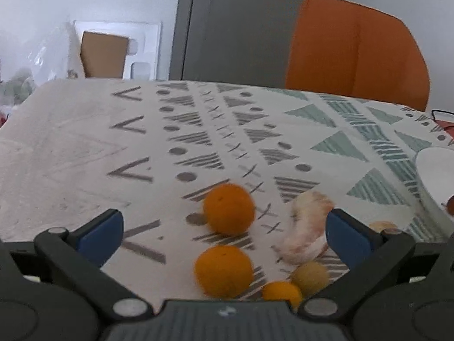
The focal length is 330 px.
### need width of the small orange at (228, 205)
4.1 centimeters

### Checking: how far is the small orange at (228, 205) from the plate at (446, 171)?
32.6 centimeters

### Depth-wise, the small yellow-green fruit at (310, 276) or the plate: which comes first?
the small yellow-green fruit

